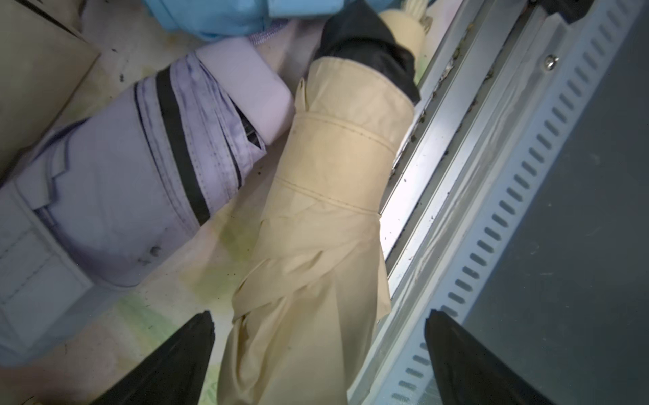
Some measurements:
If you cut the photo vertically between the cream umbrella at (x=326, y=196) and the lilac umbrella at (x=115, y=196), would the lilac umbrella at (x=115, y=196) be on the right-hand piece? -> No.
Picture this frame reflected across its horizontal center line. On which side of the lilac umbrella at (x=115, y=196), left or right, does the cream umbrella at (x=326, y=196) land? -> Right.
